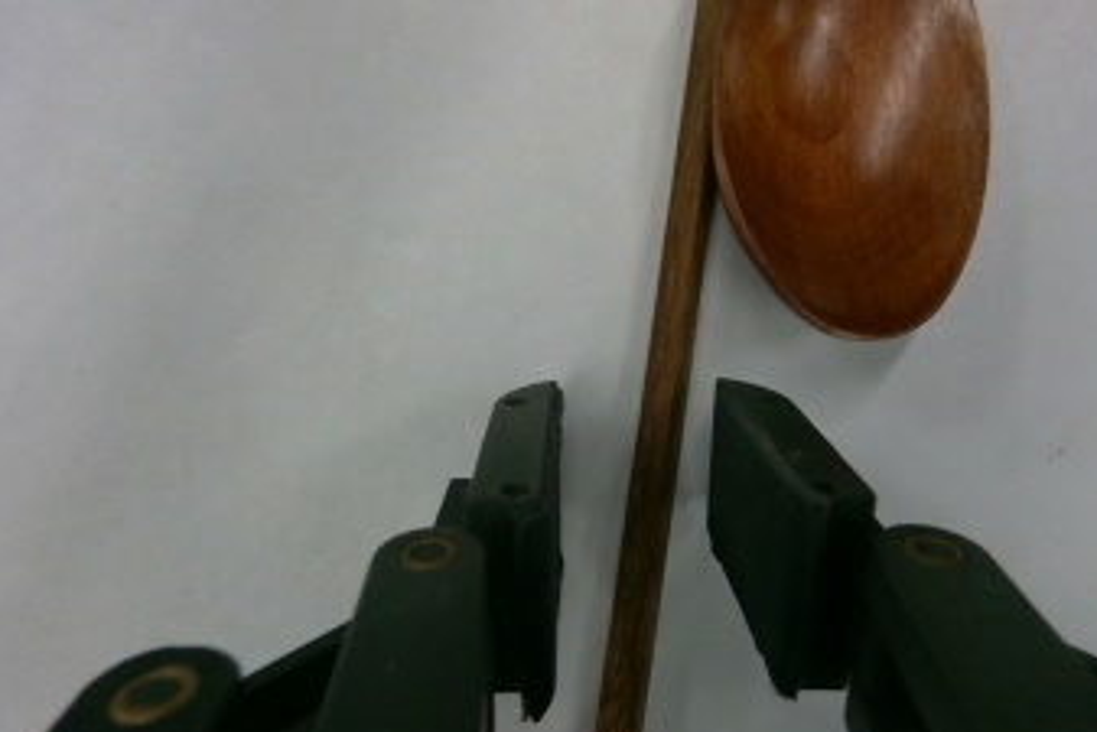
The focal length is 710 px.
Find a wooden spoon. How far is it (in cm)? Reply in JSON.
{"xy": [851, 76], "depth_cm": 10.8}
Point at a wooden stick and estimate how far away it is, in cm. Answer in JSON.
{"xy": [652, 440], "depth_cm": 11.4}
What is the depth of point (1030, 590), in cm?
11.9
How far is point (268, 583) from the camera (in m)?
0.12
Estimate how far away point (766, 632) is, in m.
0.08
